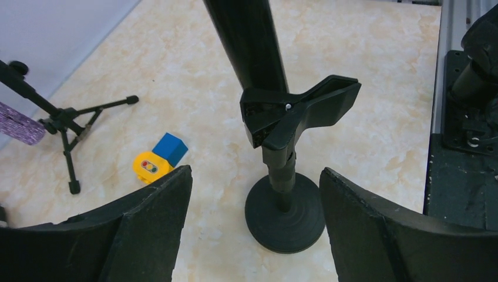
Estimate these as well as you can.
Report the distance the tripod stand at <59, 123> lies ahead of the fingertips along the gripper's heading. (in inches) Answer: 7.8
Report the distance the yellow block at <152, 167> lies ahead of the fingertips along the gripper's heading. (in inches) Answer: 5.1
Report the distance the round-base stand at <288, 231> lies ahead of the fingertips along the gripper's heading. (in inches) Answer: 1.5
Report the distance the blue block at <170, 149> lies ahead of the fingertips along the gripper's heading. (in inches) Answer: 6.2
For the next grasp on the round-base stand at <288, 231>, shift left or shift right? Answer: right
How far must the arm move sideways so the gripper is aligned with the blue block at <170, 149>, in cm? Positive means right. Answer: -12.6
